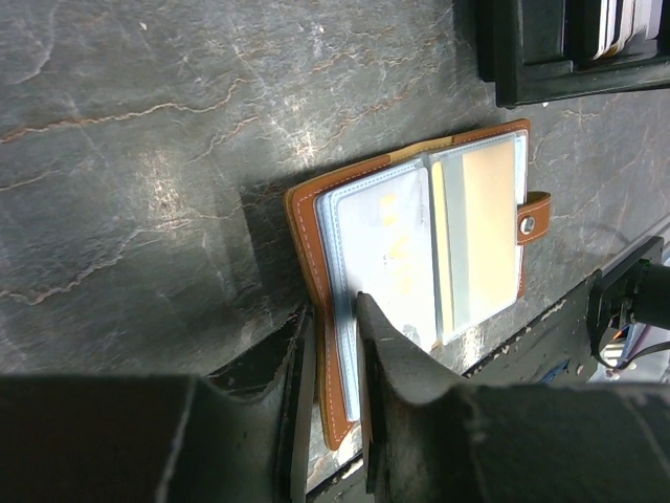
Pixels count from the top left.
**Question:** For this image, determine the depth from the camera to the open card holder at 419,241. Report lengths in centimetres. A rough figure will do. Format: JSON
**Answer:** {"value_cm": 17}

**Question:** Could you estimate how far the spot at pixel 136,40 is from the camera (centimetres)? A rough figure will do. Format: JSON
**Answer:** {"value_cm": 10}

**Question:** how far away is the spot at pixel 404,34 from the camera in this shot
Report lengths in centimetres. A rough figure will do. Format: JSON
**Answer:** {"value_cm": 16}

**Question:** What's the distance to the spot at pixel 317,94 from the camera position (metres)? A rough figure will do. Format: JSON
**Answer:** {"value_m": 0.14}

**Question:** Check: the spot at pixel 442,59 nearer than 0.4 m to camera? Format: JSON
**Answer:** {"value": true}

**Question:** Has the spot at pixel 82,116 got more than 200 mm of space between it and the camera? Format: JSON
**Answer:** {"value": false}

